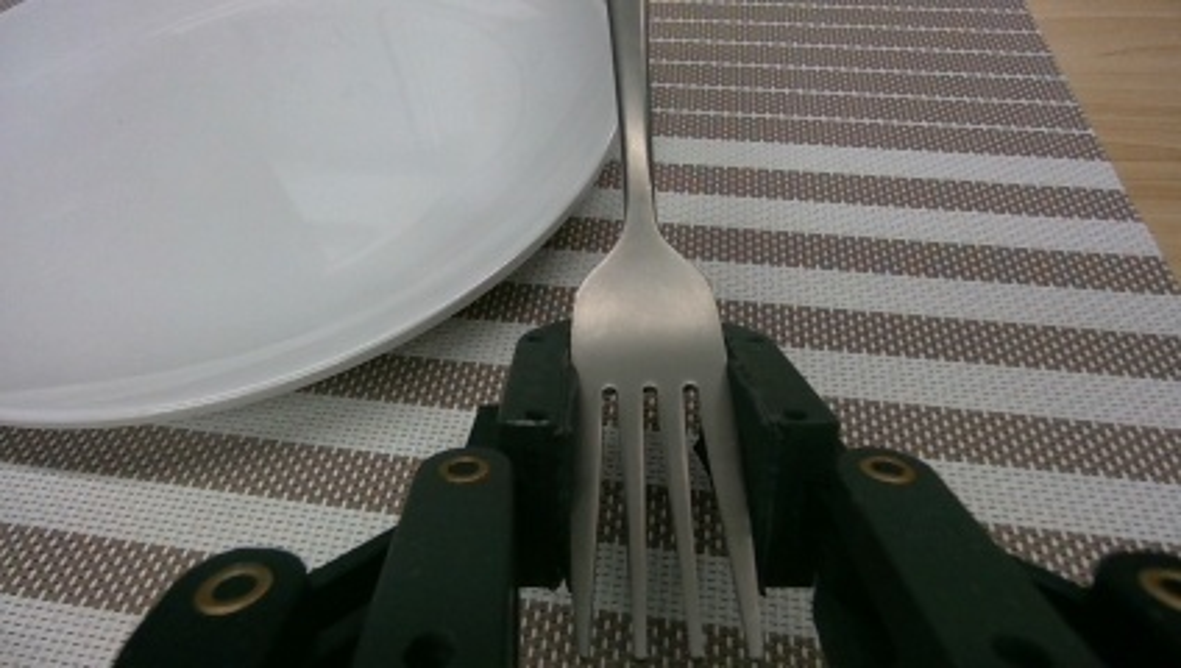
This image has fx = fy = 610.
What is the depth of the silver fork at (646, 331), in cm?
8.7
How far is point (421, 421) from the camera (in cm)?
12.2
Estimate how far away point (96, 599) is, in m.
0.105
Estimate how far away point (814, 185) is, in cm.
15.6
